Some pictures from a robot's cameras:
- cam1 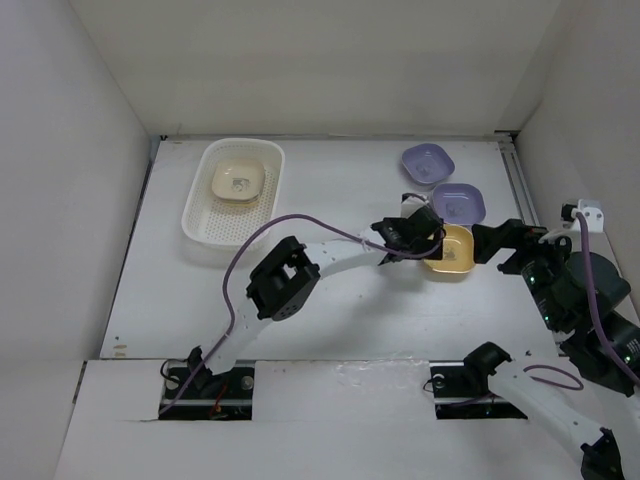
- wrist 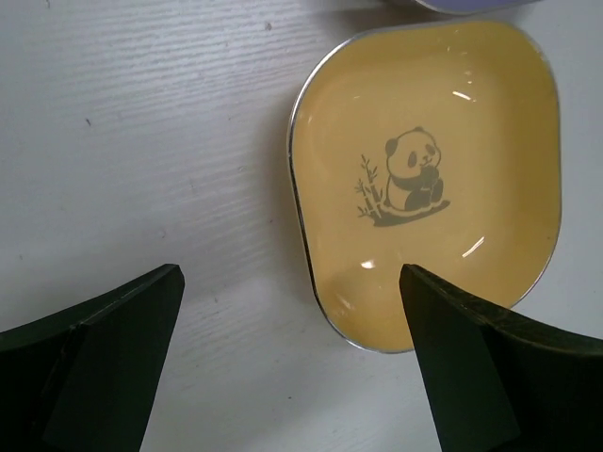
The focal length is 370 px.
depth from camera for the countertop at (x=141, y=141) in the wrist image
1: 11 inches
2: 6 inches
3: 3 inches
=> 2
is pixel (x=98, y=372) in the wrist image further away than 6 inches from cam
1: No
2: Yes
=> 1
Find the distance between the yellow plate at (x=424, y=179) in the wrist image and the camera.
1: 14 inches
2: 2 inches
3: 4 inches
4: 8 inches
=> 4
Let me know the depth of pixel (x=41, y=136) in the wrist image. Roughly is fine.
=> 5 inches
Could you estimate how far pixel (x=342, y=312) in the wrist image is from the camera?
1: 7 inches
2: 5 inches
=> 1
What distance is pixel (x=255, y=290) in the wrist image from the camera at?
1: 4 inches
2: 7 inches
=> 2
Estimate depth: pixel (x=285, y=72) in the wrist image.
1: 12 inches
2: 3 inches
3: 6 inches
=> 3
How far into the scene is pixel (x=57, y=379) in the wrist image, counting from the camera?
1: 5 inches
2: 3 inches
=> 2
